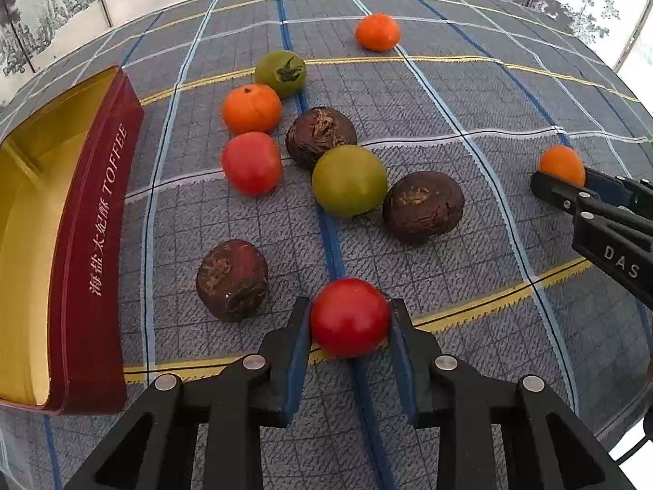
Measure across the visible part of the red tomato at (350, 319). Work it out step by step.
True size: about 3.1 cm
Opposite edges: (350, 278), (350, 358)
Size in pixels = 358 - 278 = 80 px
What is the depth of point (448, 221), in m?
0.128
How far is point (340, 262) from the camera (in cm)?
14.0
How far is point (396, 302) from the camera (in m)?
0.113
